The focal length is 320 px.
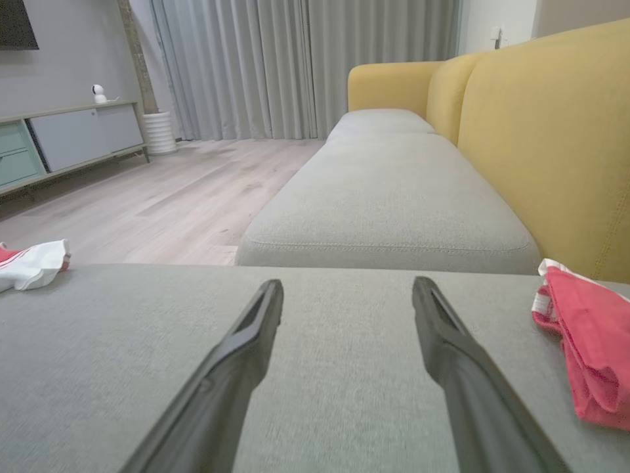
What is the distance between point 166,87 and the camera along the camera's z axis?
3708 mm

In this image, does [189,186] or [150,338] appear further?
[189,186]

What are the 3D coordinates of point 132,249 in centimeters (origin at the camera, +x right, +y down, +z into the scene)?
(-75.3, 5.6, 139.7)

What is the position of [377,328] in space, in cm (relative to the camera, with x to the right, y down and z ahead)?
(5.7, 8.5, 28.7)

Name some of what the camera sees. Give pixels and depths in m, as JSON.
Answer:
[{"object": "yellow sofa backrest", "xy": [612, 150], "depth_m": 0.417}]

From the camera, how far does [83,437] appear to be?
0.215m

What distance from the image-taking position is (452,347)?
0.074 metres

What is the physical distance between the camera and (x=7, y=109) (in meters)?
2.179

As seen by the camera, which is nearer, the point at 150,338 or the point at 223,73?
the point at 150,338

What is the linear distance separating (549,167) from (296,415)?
2.073 feet

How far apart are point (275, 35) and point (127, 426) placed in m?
3.773

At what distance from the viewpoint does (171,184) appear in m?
2.283

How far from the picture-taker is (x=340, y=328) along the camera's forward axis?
291 mm

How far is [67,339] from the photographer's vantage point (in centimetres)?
31.1

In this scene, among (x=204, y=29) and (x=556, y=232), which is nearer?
(x=556, y=232)

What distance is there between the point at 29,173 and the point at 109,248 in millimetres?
1058

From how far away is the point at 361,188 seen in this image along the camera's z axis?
0.716 m

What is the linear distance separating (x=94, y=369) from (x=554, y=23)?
1.750 meters
